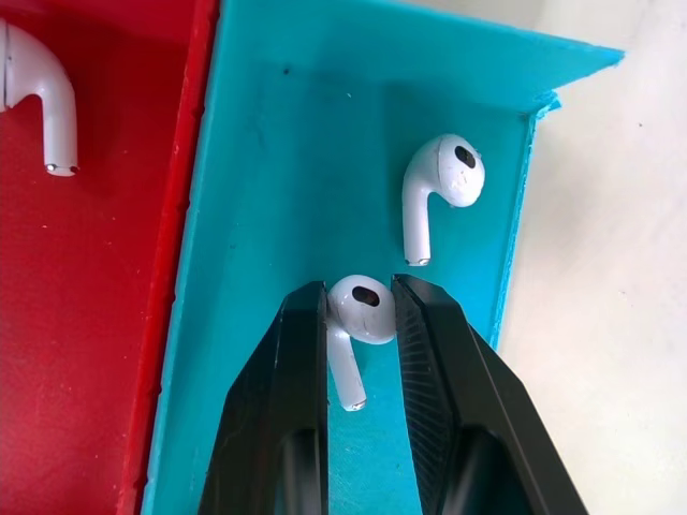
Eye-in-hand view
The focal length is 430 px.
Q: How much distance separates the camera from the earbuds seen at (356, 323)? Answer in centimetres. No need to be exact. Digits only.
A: 9
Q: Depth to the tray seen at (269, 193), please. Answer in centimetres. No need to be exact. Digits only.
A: 11
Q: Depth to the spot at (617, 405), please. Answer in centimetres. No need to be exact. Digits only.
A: 12
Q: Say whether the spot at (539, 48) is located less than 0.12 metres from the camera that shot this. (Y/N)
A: Y.
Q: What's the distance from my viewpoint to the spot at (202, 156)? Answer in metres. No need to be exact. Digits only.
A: 0.08
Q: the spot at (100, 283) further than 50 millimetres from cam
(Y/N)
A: Y.
